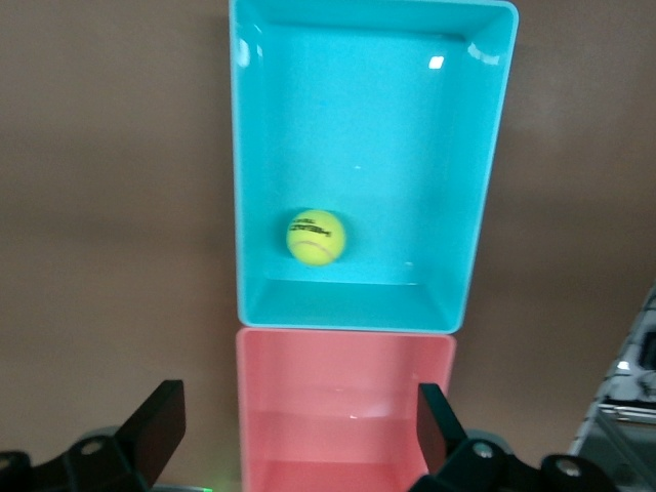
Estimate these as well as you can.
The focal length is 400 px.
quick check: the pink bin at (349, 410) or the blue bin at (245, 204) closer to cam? blue bin
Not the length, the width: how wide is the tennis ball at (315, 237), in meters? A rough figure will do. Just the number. 0.07
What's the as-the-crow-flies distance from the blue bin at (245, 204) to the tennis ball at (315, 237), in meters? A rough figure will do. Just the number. 0.09
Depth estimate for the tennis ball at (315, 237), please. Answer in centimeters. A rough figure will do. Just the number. 43
